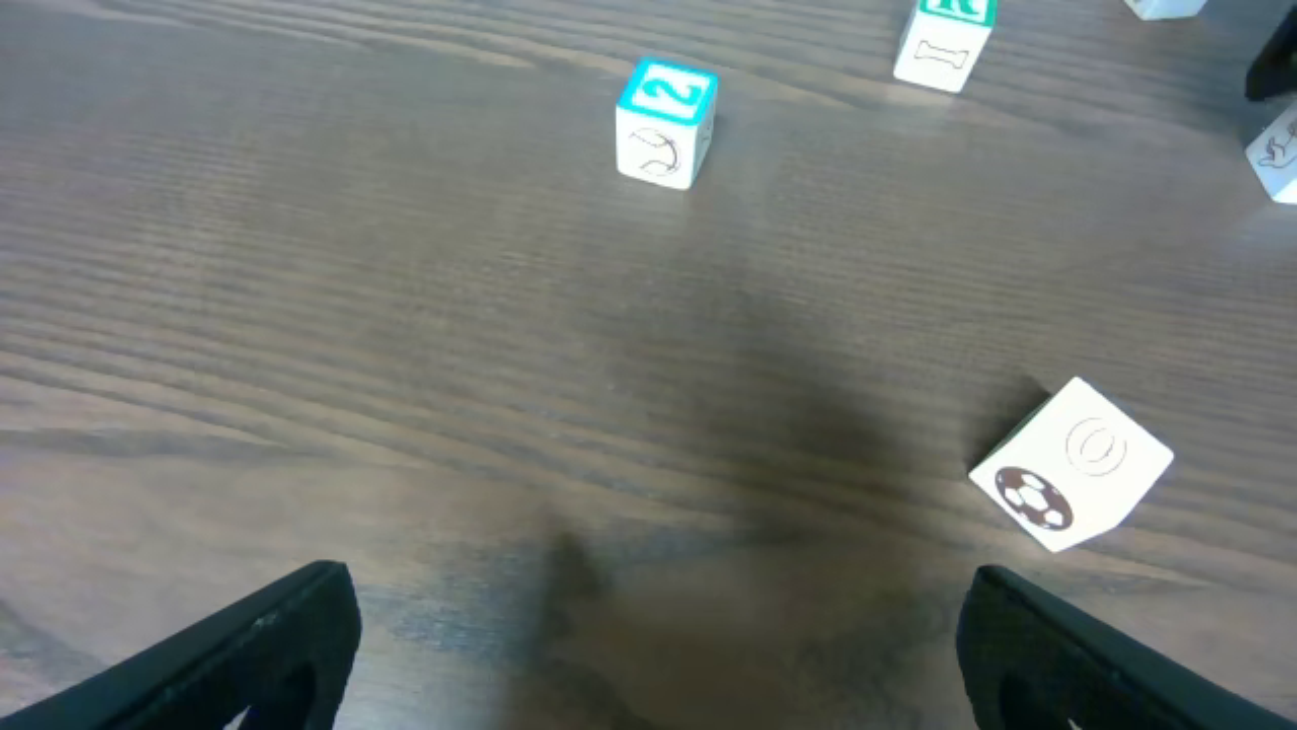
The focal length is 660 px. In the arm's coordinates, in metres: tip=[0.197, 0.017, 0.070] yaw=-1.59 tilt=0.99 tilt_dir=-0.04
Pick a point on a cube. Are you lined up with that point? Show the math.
Cube: pixel (669, 98)
Spot straight below the gripper: (638, 663)
Error right in the image ≈ 0.006 m
Error up in the image ≈ 0.174 m
Image right, in the arm's axes = (cos(yaw), sin(yaw)) = (cos(-1.59), sin(-1.59)) = (-0.019, -1.000)
Image up, in the arm's axes = (-sin(yaw), cos(yaw)) = (1.000, -0.019)
Move = error right * image right + error up * image up = 0.006 * (-0.019, -1.000) + 0.174 * (1.000, -0.019) = (0.174, -0.009) m
Target = tip + move = (0.197, 0.017) + (0.174, -0.009) = (0.371, 0.008) m
Length of the move = sqrt(0.174^2 + (-0.009)^2) = 0.174 m
Lined up (within 0.02 m)? 0.174 >= 0.02, so no
